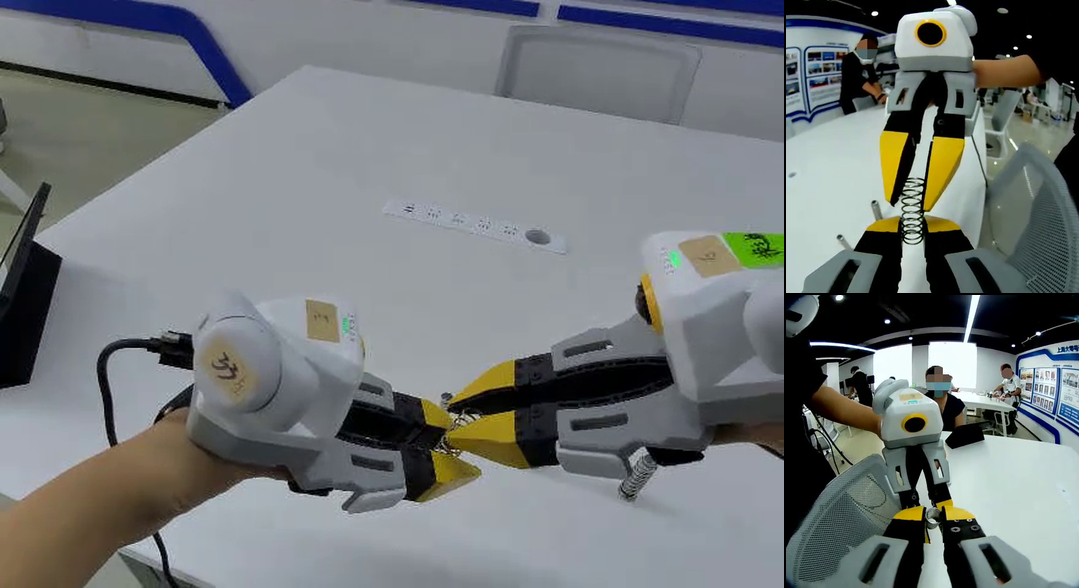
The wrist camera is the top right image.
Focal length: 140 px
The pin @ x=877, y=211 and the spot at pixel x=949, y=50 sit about 26.9 cm from each other.
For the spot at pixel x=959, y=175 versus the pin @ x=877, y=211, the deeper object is the spot at pixel x=959, y=175.
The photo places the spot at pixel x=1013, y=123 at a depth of 367.9 cm.
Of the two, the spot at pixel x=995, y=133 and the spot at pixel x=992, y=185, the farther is the spot at pixel x=995, y=133.
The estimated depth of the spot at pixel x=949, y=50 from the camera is 11.1 cm.
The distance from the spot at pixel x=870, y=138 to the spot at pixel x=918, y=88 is 59.2 cm.
